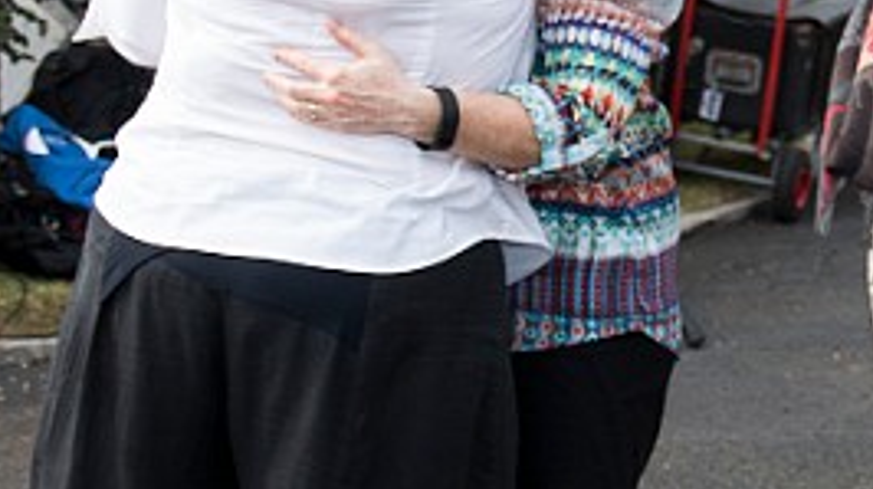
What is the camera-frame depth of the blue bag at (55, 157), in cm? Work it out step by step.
Opposite edges: (0, 126), (103, 179)
Actual size parallel to the image plane ~ 31.5 cm
Size in pixels = sqrt((103 - 0)**2 + (179 - 126)**2) = 116 px
Focal length ~ 2440 px
Depth = focal length * actual size / size in pixels = 2440 * 31.5 / 116 = 662.6 cm
